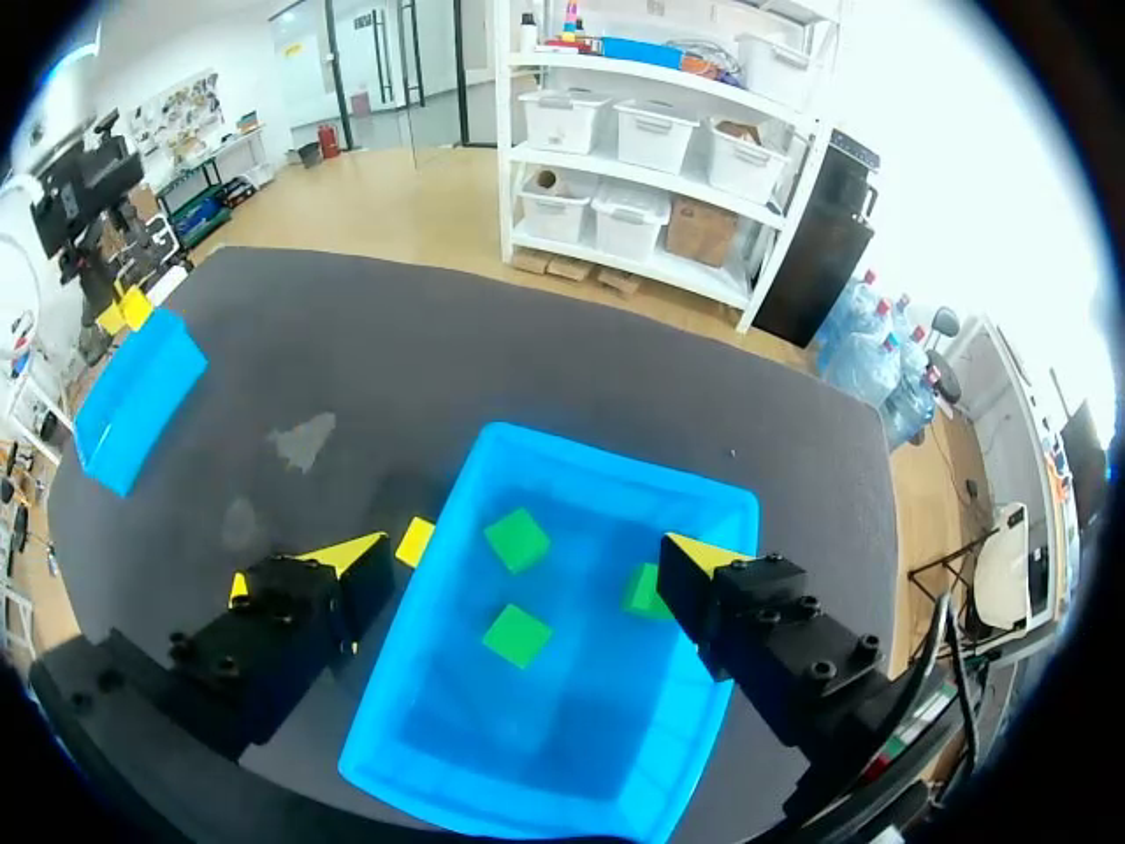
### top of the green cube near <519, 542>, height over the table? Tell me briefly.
It reaches 34 mm.

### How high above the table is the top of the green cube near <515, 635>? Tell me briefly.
Its top is 38 mm up.

